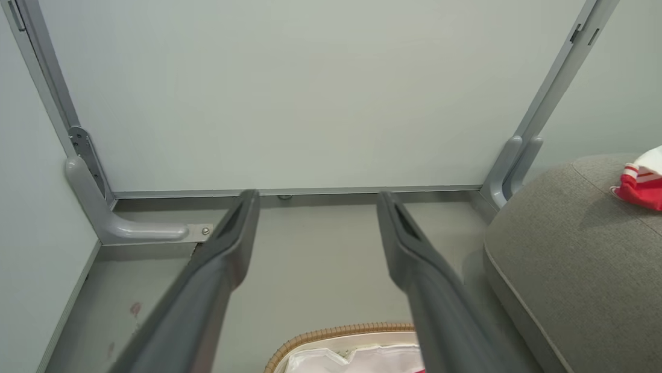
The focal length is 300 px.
Please report the distance between the lens and point column 452, row 86. Reply in plain English.
About 63.4 cm from the camera.
how far is point column 348, row 91 from point column 305, row 263 in real life
Reply in plain English.
~37.8 cm
Tell me the distance between the camera and point column 77, row 188. Reply in plain English.
Its depth is about 42.9 cm.
How far away from the viewer does point column 305, row 263 sit? Reply in plain English.
Around 65.0 cm.
What depth would a depth sensor at the camera report for point column 306, row 239? Reply in plain English.
Approximately 70.2 cm.
Okay, how far behind point column 154, row 230 does point column 522, row 154 sit? Reply in plain English.
My estimate is 26.5 cm.
